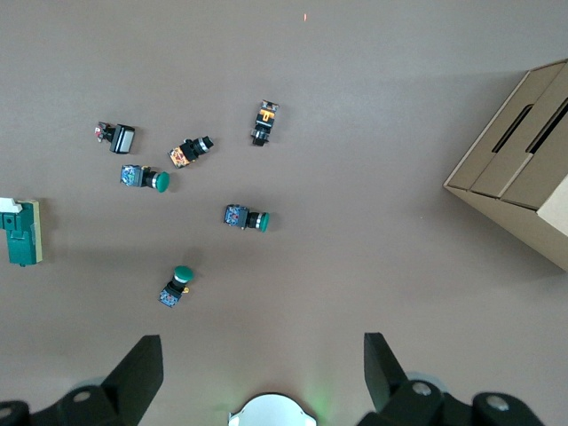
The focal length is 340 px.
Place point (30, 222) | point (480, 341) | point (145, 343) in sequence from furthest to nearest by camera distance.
point (480, 341), point (30, 222), point (145, 343)

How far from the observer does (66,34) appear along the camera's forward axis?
1.954 ft

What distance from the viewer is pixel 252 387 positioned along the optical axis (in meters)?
0.731

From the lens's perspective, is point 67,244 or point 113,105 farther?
point 67,244

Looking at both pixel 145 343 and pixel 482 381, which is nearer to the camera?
pixel 145 343

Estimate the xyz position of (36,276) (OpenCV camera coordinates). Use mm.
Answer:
(-505, 126, 689)

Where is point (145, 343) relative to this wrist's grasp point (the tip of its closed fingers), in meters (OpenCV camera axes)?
(-0.046, -0.007, -0.026)

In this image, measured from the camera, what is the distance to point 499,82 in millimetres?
598

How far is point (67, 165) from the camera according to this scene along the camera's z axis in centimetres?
64.2

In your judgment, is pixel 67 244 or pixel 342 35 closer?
pixel 342 35

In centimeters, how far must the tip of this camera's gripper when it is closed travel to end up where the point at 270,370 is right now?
62.1

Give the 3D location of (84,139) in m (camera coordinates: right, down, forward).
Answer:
(-0.373, -0.138, 0.631)

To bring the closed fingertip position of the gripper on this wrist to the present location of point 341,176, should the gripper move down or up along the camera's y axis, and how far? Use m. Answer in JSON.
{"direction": "up", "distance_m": 0.131}

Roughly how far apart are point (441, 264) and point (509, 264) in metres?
0.134

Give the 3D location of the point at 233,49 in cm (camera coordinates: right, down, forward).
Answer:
(-9.1, -28.8, 59.5)

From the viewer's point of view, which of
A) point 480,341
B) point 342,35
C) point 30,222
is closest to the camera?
point 342,35

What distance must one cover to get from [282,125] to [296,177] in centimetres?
9.8

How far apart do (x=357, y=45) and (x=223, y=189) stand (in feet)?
1.142

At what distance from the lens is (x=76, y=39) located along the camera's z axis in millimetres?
597

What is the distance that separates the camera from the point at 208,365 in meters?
0.723

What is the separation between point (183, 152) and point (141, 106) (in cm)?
11.8

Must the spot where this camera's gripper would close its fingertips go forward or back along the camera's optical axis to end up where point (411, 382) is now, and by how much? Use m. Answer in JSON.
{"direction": "back", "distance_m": 0.054}

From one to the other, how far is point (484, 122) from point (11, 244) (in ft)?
2.945

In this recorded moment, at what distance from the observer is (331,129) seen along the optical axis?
620mm

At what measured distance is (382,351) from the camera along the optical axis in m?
0.129

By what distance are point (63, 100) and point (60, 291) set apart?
376 mm

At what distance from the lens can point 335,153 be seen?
24.76 inches
